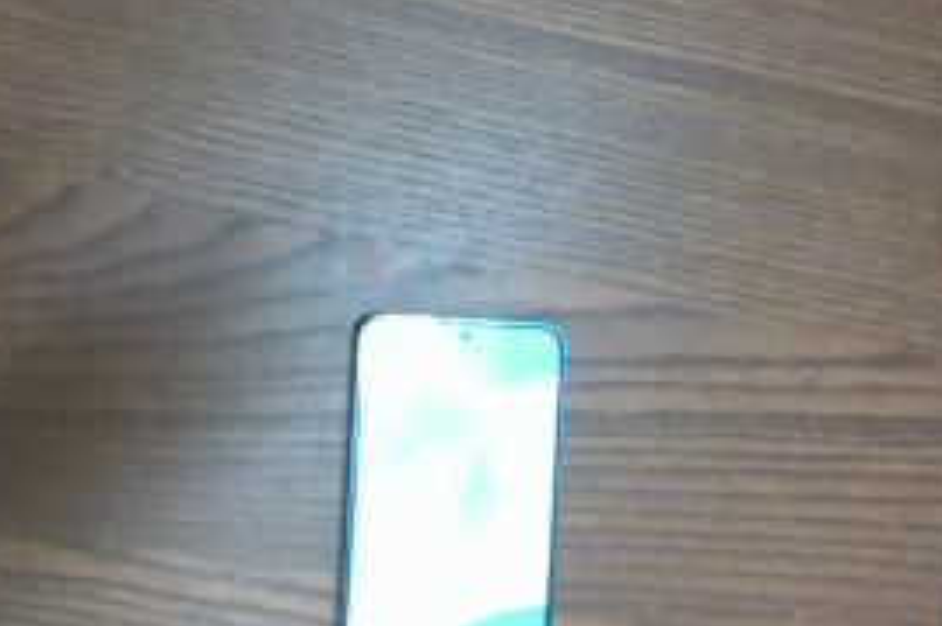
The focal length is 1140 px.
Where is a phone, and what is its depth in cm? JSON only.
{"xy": [460, 375], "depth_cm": 40.3}
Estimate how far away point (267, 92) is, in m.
0.41
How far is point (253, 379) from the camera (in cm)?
40.1
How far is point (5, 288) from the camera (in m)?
0.39
